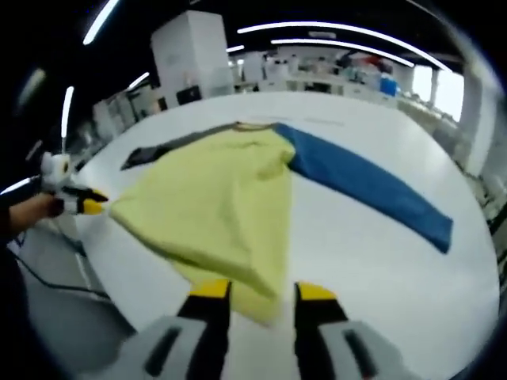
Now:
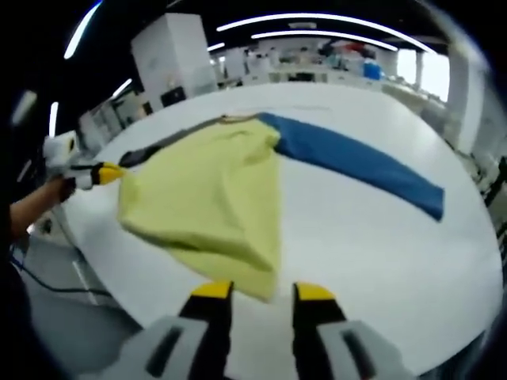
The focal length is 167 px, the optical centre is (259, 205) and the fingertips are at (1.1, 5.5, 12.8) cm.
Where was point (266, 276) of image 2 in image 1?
[269, 302]
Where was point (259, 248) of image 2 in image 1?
[263, 273]
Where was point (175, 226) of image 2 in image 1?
[179, 238]
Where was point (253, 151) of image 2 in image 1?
[266, 165]
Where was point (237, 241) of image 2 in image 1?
[241, 263]
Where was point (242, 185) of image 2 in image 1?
[251, 202]
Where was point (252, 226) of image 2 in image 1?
[258, 247]
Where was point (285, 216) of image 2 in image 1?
[293, 241]
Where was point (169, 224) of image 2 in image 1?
[173, 235]
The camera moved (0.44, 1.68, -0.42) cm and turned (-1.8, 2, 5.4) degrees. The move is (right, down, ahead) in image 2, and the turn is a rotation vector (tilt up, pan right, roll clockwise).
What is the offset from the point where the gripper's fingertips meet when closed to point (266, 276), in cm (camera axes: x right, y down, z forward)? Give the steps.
In image 1: (269, 302)
Lens distortion: too large to triangulate
Depth by eye ~ 13.9 cm
Right of the camera ~ 0.7 cm
Down from the camera ~ 6.3 cm
Offset = (right, down, depth) - fingertips = (0.7, 6.3, 13.9) - (1.1, 5.5, 12.8) = (-0.4, 0.8, 1.1) cm
Between the fingers? maybe
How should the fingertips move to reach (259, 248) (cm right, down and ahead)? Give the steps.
In image 1: (263, 273)
Lens distortion: too large to triangulate
Depth by eye ~ 15.4 cm
Right of the camera = (x - centre x) * depth / focal length = (259 - 259) * 15.4 / 167 = 0.0 cm
Down from the camera = (y - centre y) * depth / focal length = (248 - 205) * 15.4 / 167 = 4.0 cm
Offset = (right, down, depth) - fingertips = (0.0, 4.0, 15.4) - (1.1, 5.5, 12.8) = (-1.1, -1.5, 2.6) cm
Between the fingers? no
